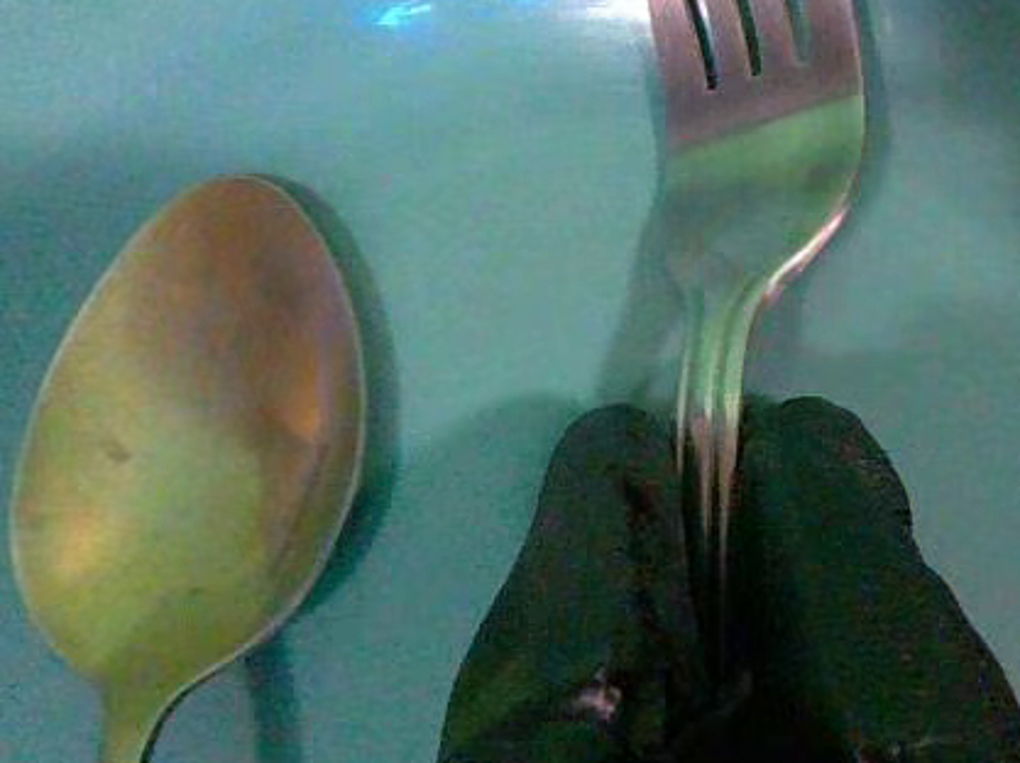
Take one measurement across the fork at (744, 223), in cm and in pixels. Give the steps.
Actual size ≈ 1.9 cm
Endpoints: (666, 232), (846, 212)
Size in pixels = sqrt((846 - 666)^2 + (232 - 212)^2) = 181 px
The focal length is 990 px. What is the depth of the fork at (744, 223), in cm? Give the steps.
Distance from the camera = focal length * actual size / size in pixels = 990 * 1.9 / 181 = 10.4 cm
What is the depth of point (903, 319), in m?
0.101
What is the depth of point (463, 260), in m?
0.107
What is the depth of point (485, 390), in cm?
11.4
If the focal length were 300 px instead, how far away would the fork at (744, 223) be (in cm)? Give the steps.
Distance from the camera = focal length * actual size / size in pixels = 300 * 1.9 / 181 = 3.1 cm
